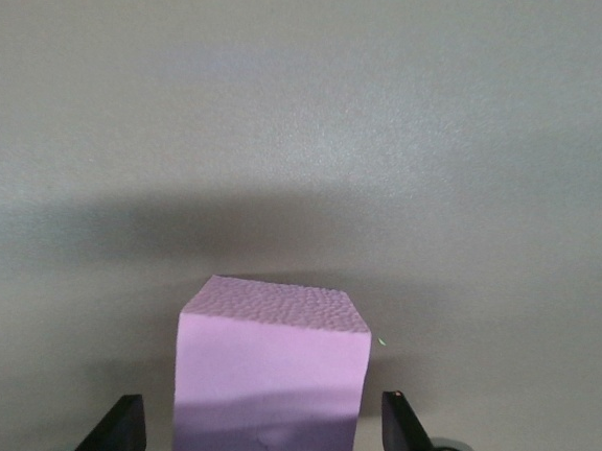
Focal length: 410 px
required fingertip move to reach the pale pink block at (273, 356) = Right by 0.5 cm / up by 3.3 cm / back by 3.9 cm.
